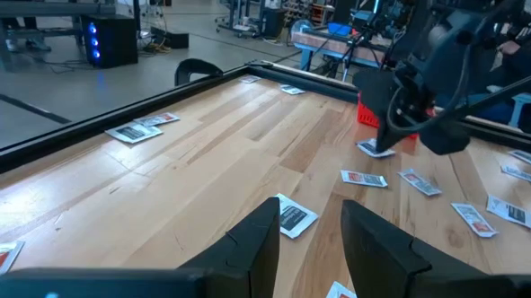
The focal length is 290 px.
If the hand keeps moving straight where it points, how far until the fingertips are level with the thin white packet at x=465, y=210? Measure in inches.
Something like 10.0 in.

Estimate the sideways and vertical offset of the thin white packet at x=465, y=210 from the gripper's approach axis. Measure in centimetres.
The in-plane displacement from the gripper axis to the thin white packet at x=465, y=210 amounts to 23.0 cm right and 13.8 cm down.

